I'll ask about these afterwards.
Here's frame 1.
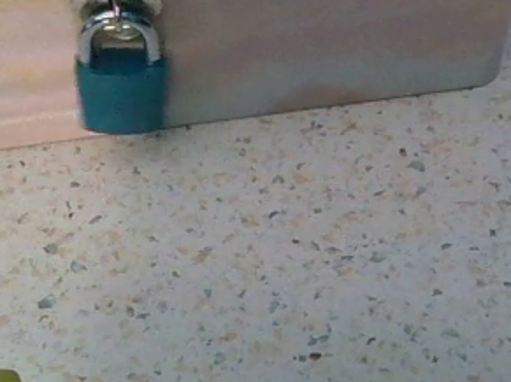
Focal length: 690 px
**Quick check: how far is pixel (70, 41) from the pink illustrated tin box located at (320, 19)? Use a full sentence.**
As the crow flies, pixel (70, 41) to the pink illustrated tin box located at (320, 19) is 6.9 centimetres.

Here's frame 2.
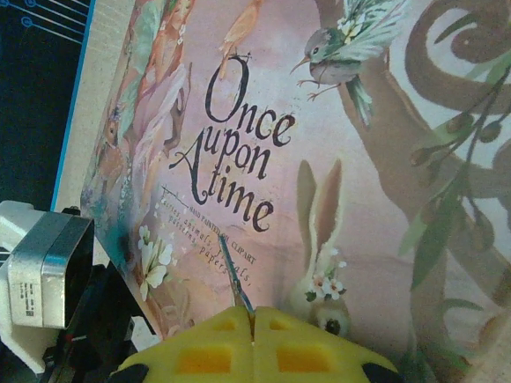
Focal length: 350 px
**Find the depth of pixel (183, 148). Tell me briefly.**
The camera sees pixel (183, 148) at a depth of 15.3 centimetres.

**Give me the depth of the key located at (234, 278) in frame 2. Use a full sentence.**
The camera sees the key located at (234, 278) in frame 2 at a depth of 11.6 centimetres.

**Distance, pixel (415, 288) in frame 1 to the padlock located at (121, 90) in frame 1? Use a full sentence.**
The estimated distance from the padlock located at (121, 90) in frame 1 to pixel (415, 288) in frame 1 is 9.8 centimetres.

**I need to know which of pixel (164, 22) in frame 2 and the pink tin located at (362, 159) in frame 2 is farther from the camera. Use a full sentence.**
Comparing pixel (164, 22) in frame 2 with the pink tin located at (362, 159) in frame 2, the object at greater depth is pixel (164, 22) in frame 2.

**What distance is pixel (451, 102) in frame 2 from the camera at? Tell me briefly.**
The depth of pixel (451, 102) in frame 2 is 7.4 centimetres.

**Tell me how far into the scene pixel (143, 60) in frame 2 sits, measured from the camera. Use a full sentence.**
Measured from the camera, pixel (143, 60) in frame 2 is 19.8 centimetres away.

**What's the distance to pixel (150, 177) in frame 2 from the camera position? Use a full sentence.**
In camera coordinates, pixel (150, 177) in frame 2 has a depth of 17.3 centimetres.

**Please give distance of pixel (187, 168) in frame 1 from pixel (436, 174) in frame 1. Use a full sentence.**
Pixel (187, 168) in frame 1 and pixel (436, 174) in frame 1 are 7.8 centimetres apart.

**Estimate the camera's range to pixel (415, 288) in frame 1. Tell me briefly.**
Pixel (415, 288) in frame 1 sits 18.8 centimetres from the camera.

